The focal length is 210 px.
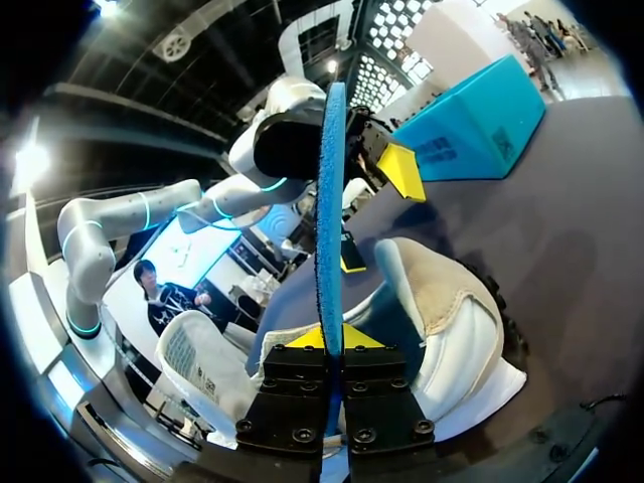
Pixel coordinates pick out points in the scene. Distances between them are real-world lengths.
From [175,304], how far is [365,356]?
183.2cm

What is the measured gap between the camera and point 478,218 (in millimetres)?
230

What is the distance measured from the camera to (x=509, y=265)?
0.15 meters

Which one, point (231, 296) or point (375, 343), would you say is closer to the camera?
point (375, 343)

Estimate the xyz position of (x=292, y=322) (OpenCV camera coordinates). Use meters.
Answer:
(-0.100, 0.170, 0.455)

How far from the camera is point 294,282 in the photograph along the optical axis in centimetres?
72.7

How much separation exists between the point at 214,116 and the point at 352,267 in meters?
6.58

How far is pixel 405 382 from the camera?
0.07 meters

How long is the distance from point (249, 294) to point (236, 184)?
3649mm

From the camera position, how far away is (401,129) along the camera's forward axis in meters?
0.39

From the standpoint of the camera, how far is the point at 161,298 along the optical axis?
1.20 metres

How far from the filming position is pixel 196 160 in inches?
194.56

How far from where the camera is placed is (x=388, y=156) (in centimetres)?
13.2

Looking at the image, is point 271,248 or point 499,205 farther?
point 271,248

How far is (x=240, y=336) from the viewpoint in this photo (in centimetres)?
149.4

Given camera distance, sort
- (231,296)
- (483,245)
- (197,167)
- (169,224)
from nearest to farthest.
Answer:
(483,245)
(169,224)
(231,296)
(197,167)

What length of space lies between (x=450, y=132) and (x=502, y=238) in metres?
0.19

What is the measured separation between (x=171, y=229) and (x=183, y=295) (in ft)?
2.33

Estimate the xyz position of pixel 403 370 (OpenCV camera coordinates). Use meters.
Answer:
(0.027, 0.050, 0.073)

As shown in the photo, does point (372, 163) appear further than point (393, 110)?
No

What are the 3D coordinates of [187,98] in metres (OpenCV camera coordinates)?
(-3.517, -3.540, 3.118)

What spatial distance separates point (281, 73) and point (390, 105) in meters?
3.68

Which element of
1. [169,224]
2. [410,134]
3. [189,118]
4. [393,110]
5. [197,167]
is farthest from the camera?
[393,110]
